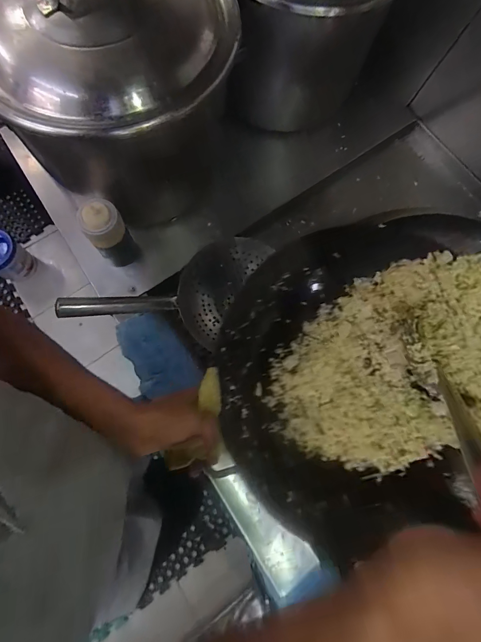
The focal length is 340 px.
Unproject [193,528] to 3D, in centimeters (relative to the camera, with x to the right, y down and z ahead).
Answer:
(-17.8, 71.7, 135.8)

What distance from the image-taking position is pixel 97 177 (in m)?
0.585

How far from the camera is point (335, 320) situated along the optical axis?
59.9 centimetres

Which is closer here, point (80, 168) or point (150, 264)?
point (80, 168)

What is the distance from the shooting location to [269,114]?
774 millimetres

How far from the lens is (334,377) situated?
22.94 inches

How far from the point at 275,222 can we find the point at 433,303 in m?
0.379

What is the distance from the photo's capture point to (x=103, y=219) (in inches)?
21.07

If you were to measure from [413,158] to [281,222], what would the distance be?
376 mm

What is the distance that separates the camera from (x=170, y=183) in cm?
66.0

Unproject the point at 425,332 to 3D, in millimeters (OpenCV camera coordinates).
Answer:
(257, 8, 506)

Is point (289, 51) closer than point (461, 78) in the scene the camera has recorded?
Yes

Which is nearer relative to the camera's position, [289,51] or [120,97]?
[120,97]

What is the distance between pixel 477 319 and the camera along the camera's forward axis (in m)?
0.510

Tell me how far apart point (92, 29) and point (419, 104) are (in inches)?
30.48

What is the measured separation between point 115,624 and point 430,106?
183.6cm

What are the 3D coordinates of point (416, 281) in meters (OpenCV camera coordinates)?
(0.265, -0.067, 0.534)

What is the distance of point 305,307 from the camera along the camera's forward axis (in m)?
0.601

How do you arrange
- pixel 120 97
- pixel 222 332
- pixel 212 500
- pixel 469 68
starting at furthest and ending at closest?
pixel 212 500, pixel 469 68, pixel 222 332, pixel 120 97

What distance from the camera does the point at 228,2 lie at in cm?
43.3

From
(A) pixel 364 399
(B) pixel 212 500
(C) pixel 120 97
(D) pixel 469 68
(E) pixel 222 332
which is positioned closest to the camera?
(C) pixel 120 97

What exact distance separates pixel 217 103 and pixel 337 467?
713 millimetres

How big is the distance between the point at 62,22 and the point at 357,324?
61.6cm
